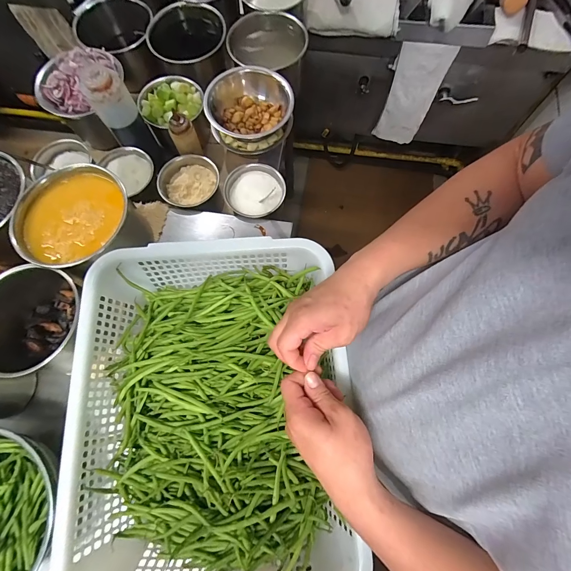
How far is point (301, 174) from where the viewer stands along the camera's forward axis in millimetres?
1574

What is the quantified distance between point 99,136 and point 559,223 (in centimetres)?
82.8

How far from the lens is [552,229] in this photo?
0.202 m

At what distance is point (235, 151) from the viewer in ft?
2.176

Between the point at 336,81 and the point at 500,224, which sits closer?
the point at 500,224

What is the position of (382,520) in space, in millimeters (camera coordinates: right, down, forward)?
(84, 203, 271)

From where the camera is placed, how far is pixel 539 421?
189 millimetres

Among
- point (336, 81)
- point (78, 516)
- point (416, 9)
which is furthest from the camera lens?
point (336, 81)

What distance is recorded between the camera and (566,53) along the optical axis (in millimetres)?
801

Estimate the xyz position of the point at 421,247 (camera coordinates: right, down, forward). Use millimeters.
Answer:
(150, -42, 345)

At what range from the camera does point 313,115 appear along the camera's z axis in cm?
118.8

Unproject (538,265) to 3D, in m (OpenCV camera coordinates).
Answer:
(0.163, -0.013, 0.202)

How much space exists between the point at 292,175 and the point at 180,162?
1.011m

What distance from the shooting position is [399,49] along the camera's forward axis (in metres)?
0.864

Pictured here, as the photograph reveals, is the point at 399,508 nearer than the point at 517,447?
No

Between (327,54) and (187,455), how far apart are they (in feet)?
3.499

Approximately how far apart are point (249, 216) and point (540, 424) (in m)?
0.508

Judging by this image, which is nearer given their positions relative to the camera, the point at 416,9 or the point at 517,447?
the point at 517,447

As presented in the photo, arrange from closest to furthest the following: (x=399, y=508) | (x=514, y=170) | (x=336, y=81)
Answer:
(x=399, y=508)
(x=514, y=170)
(x=336, y=81)

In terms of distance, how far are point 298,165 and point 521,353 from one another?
149.1 centimetres

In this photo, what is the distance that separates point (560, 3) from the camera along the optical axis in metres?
0.800

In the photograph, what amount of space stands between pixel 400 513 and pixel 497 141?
1.336m

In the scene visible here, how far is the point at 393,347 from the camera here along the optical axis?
315 mm
